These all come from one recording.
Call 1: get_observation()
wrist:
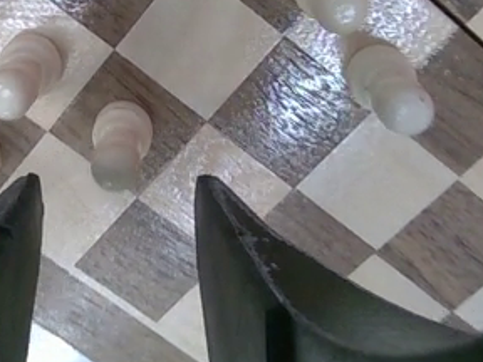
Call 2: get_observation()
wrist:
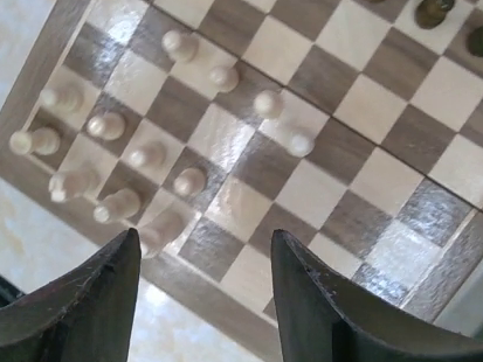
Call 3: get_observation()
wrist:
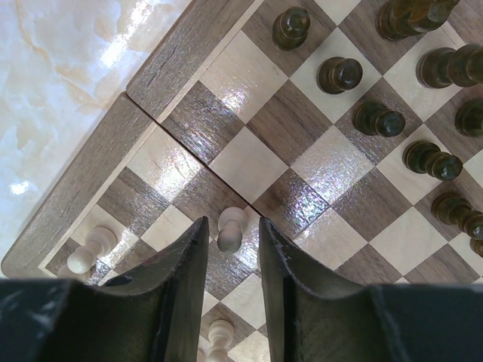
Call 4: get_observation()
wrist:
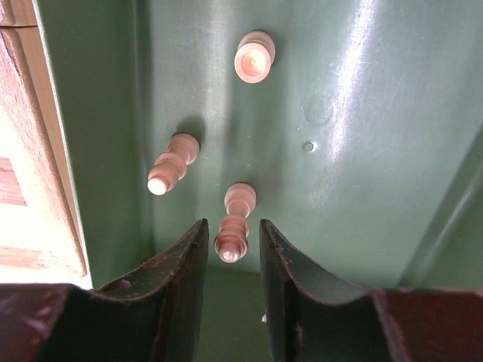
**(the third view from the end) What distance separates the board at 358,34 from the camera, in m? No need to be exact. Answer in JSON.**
{"result_m": 0.25}

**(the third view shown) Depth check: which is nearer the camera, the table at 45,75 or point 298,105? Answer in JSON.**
{"result": "point 298,105"}

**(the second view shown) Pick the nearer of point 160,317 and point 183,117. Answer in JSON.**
{"result": "point 183,117"}

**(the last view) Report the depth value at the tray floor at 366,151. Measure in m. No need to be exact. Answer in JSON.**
{"result_m": 0.15}

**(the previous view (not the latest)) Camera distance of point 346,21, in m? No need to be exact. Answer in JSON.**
{"result_m": 0.13}

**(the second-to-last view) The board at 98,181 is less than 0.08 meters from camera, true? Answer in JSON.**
{"result": false}

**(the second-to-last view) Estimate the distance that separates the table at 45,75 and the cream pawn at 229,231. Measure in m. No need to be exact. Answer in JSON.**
{"result_m": 0.14}

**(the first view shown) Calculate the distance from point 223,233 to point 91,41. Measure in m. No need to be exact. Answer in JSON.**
{"result_m": 0.07}

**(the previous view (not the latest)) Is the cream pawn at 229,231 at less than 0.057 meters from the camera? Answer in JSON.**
{"result": false}

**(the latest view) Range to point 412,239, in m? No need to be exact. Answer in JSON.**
{"result_m": 0.18}

